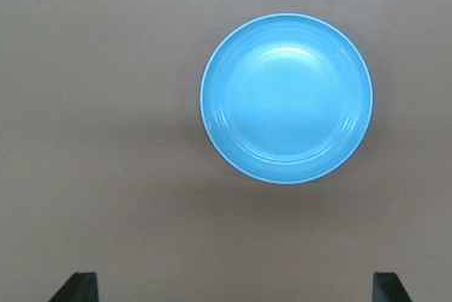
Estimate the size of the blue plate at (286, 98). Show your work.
Actual span ≈ 19.8 cm
Edges: (200, 98), (373, 98)
Span in pixels = 373 - 200 = 173 px
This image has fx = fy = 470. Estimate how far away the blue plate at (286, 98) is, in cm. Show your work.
Depth = focal length * actual span / span in pixels = 470 * 19.8 / 173 = 53.8 cm
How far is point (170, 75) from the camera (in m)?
0.56
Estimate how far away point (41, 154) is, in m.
0.57
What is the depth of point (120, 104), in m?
0.56
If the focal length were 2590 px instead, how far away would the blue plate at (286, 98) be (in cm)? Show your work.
Depth = focal length * actual span / span in pixels = 2590 * 19.8 / 173 = 296.4 cm
